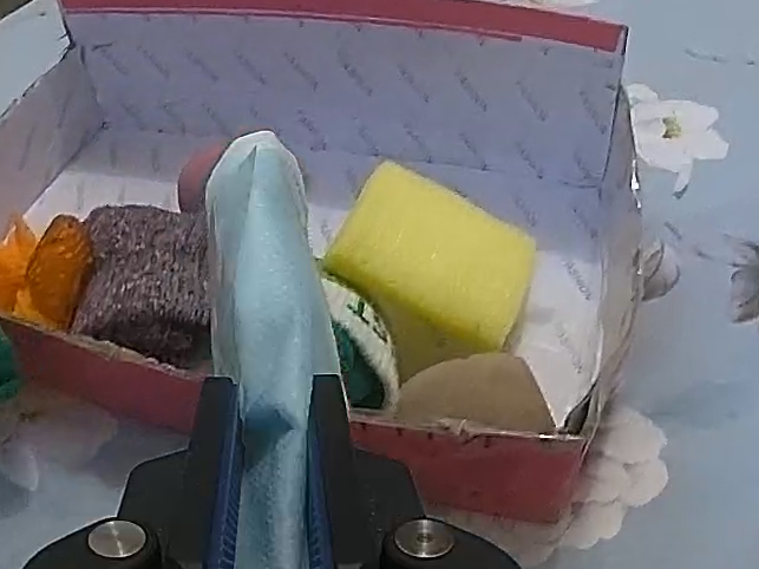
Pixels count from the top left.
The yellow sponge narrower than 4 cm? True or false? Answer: false
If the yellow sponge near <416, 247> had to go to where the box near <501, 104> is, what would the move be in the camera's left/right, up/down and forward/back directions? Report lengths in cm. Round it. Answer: 5 cm to the right, 6 cm up and 6 cm forward
